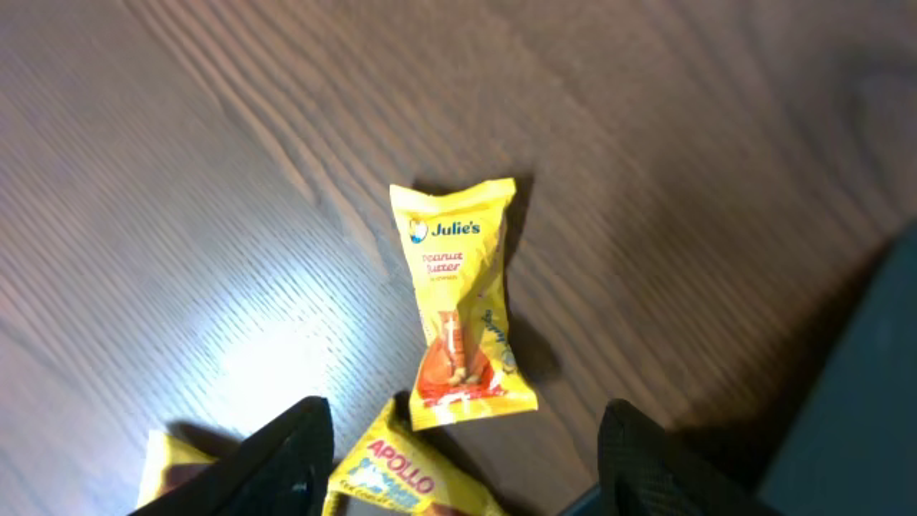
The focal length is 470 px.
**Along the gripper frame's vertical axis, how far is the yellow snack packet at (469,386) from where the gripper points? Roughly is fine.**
The gripper should go 8 centimetres down.

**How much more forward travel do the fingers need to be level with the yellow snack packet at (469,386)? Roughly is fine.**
10 centimetres ahead.

